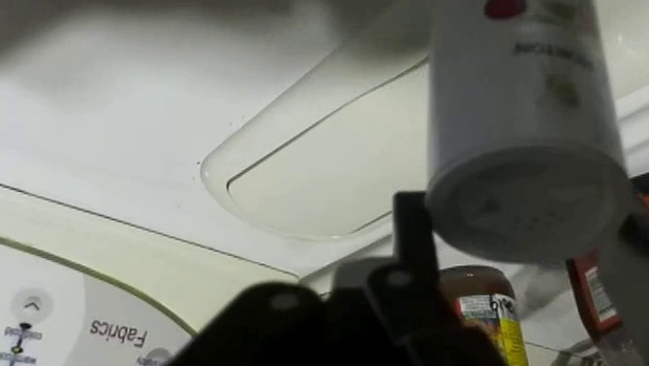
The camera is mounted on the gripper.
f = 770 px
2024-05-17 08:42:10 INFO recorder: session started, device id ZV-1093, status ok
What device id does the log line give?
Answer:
The device id in the log line is ZV-1093.
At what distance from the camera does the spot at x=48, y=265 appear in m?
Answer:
0.413 metres, roughly.
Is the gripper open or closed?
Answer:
It looks partly open, with its fingers apart around an object.
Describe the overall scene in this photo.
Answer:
The view is upside down and shows a pale appliance surface with a recessed panel and part of a control panel. A black gripper is at the bottom edge, next to a white cylindrical container. Behind it are a jar with a yellow label and a red item, both partly hidden.
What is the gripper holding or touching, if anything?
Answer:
A white cylindrical container
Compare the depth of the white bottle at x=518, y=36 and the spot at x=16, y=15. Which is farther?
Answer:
The farther one is the spot at x=16, y=15.
